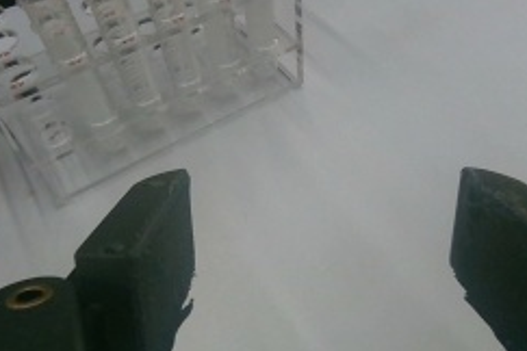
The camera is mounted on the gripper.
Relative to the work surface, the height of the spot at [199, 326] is 0 centimetres.
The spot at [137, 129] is 2 centimetres above the work surface.
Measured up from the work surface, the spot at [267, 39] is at 4 centimetres.
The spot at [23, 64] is 7 centimetres above the work surface.
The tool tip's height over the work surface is 9 centimetres.
